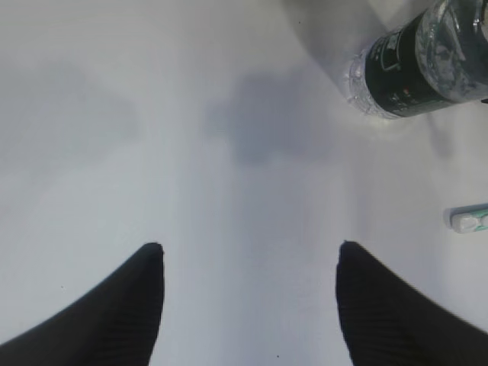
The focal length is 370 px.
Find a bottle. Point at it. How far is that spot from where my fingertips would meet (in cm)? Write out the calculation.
Where the fingertips would meet: pixel (251, 269), depth ≈ 12.0 cm
Bottle: pixel (428, 66), depth ≈ 20.1 cm
Forward = object depth - fingertip depth = 20.1 - 12.0 = 8.1 cm
Right of the fingertips ≈ 9.6 cm
Down from the fingertips ≈ -8.7 cm
Total distance = sqrt(forward^2 + right^2 + down^2) = sqrt(8.1^2 + 9.6^2 + (-8.7)^2) = 15.3 cm
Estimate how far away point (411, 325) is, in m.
0.075
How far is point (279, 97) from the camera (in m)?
0.278
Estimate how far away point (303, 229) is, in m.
0.283
